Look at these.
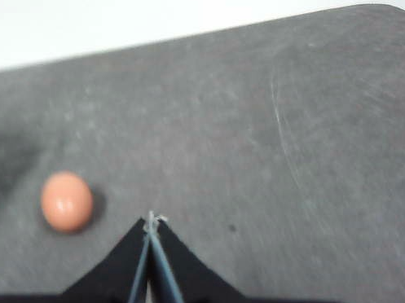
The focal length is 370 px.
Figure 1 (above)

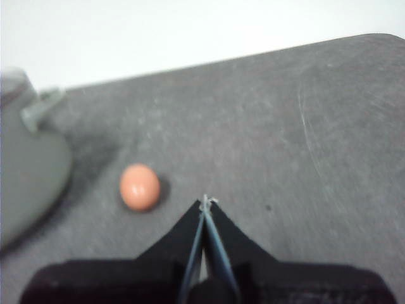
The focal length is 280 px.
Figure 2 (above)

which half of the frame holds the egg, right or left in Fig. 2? left
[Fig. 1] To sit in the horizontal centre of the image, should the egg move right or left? right
